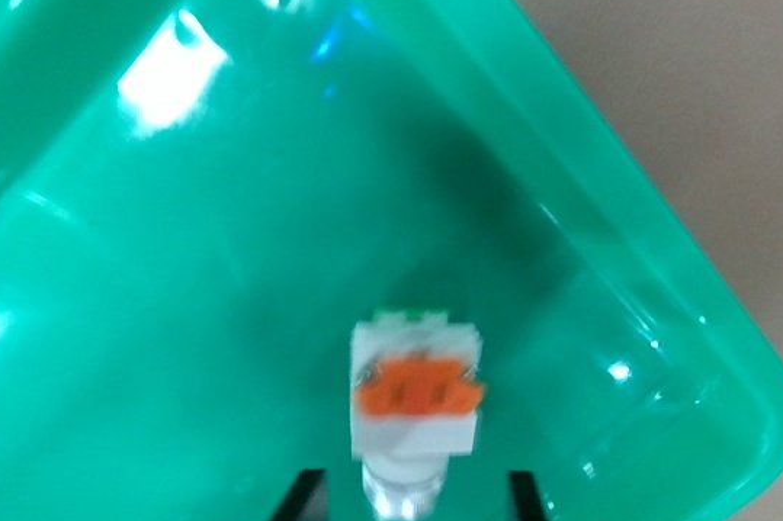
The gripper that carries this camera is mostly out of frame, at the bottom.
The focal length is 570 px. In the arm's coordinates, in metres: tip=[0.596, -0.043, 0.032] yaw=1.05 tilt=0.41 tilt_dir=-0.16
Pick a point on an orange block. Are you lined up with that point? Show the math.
Orange block: pixel (416, 405)
Going straight down, the gripper lands at: (412, 472)
Error right in the image ≈ 0.001 m
Error up in the image ≈ 0.026 m
Image right, in the arm's axes = (cos(yaw), sin(yaw)) = (cos(1.05), sin(1.05)) = (0.498, 0.867)
Image up, in the arm's axes = (-sin(yaw), cos(yaw)) = (-0.867, 0.498)
Move = error right · image right + error up · image up = 0.001 · (0.498, 0.867) + 0.026 · (-0.867, 0.498) = (-0.022, 0.014) m
Goal = tip + move = (0.596, -0.043) + (-0.022, 0.014) = (0.574, -0.029) m
Length of the move = √((-0.022)² + 0.014²) = 0.026 m
Lined up (within 0.02 m)? 0.026 ≥ 0.02, so no
